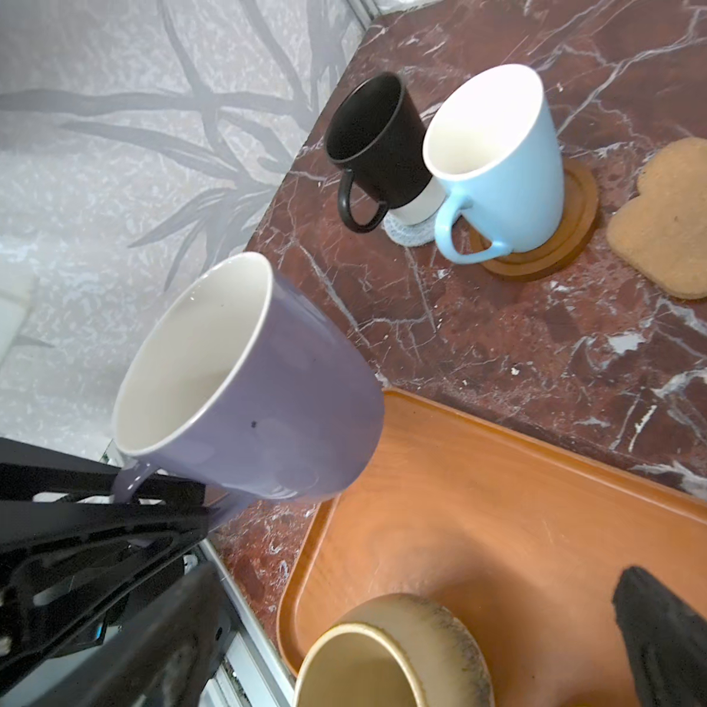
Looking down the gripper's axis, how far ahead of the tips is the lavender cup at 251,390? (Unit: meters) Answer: Roughly 0.060 meters
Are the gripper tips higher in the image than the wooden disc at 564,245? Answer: No
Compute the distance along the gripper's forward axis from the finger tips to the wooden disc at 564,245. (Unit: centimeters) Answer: Roughly 25.3 centimeters
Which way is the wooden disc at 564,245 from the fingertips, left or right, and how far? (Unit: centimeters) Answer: Right: 12.4 centimeters
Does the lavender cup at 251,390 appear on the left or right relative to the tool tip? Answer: Left
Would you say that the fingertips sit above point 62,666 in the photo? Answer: Yes
